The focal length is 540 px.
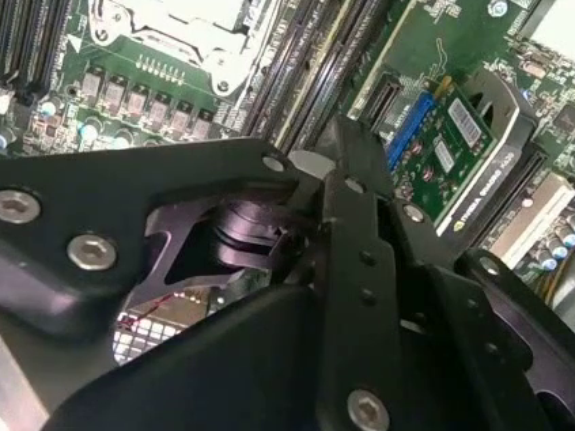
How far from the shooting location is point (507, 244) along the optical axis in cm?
27.8

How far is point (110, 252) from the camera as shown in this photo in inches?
2.93

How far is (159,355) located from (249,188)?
44 mm

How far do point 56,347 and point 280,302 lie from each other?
32 millimetres

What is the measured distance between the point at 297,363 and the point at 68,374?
0.029m

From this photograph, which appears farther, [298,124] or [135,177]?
[298,124]

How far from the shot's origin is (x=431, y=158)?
0.219 meters

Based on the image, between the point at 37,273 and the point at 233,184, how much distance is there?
4.3cm

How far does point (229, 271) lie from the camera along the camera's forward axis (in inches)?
4.24

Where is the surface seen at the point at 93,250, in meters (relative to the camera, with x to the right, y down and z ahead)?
(-0.026, 0.005, 0.073)

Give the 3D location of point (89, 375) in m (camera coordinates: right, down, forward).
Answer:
(-0.025, 0.020, 0.069)

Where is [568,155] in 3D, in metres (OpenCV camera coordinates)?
(0.140, -0.030, 0.259)

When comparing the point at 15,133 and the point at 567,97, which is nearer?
the point at 567,97

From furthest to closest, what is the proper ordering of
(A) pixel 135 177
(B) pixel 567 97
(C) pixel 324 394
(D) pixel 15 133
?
1. (D) pixel 15 133
2. (B) pixel 567 97
3. (A) pixel 135 177
4. (C) pixel 324 394

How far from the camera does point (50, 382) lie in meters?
0.067

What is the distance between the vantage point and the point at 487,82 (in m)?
0.202

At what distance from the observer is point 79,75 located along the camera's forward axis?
0.798 ft

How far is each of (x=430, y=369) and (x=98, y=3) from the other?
0.202 metres

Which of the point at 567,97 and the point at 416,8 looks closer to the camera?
the point at 416,8

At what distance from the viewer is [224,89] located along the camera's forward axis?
24.3 cm

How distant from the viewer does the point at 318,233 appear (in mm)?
103

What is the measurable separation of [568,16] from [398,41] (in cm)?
7.0

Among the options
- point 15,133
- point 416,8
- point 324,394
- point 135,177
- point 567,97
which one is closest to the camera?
point 324,394
